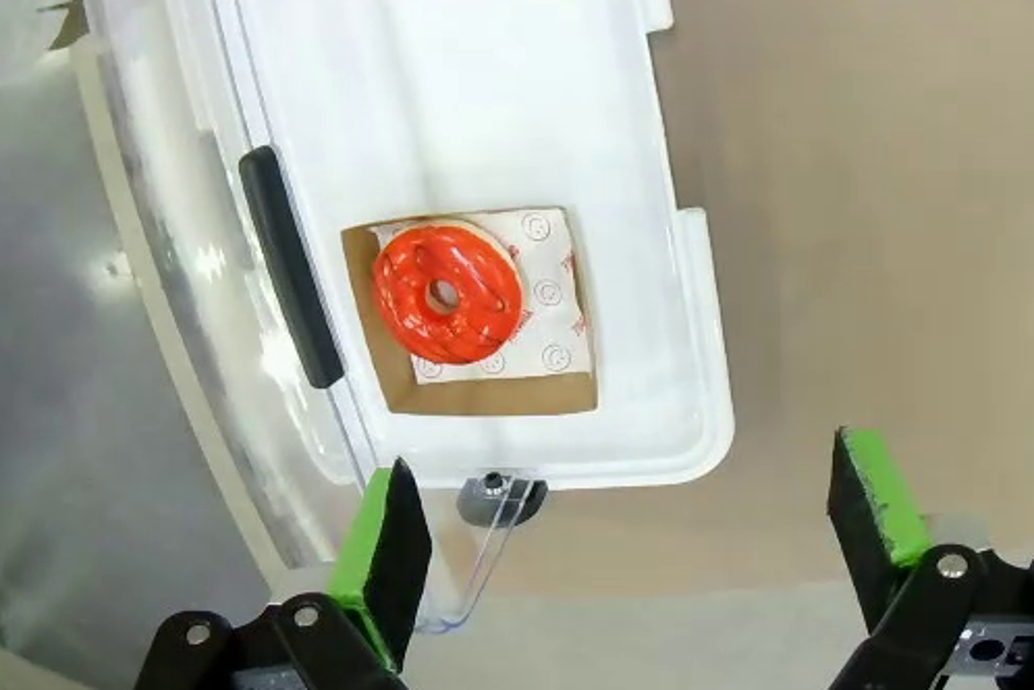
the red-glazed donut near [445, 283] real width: 84 mm.
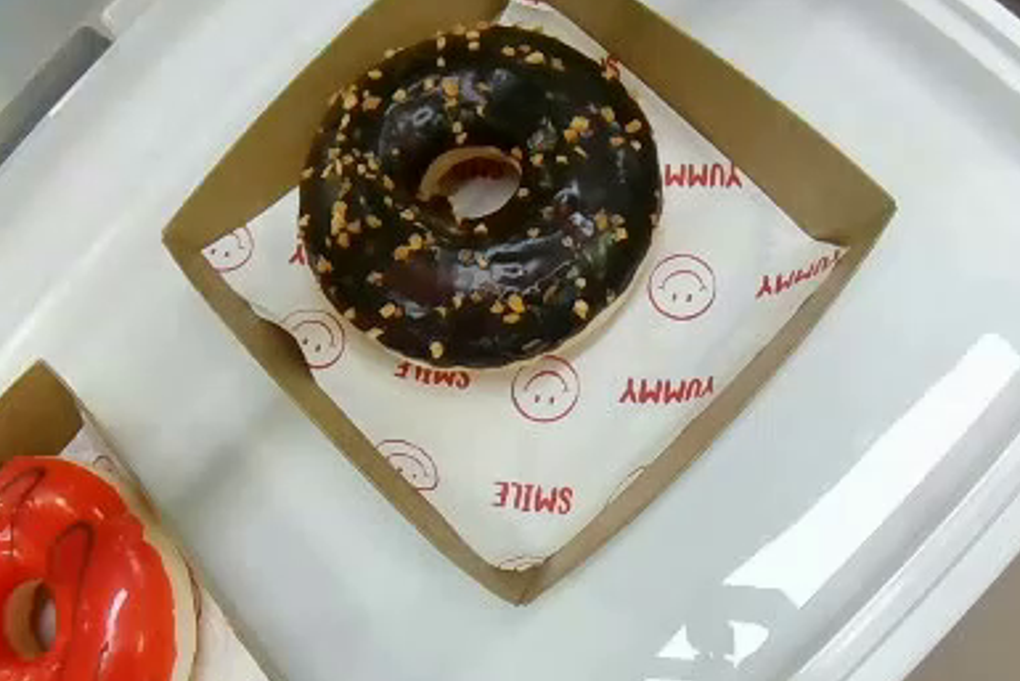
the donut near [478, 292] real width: 88 mm.
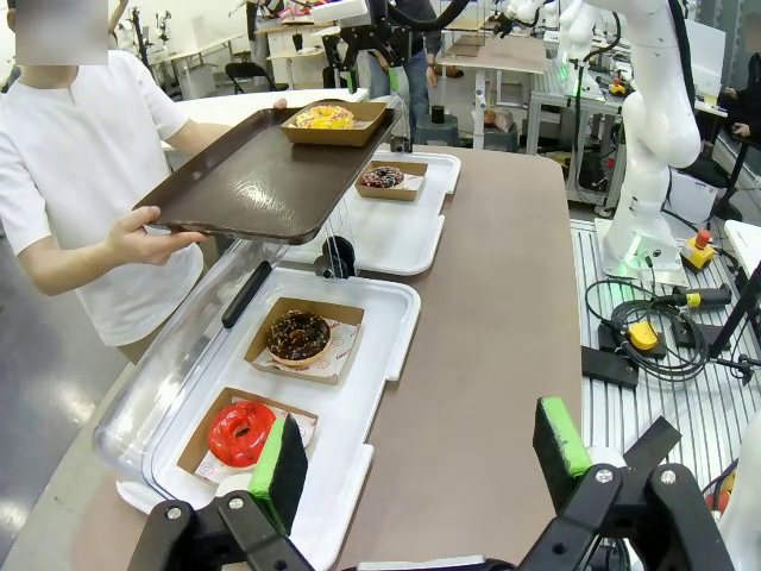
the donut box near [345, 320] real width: 144 mm.
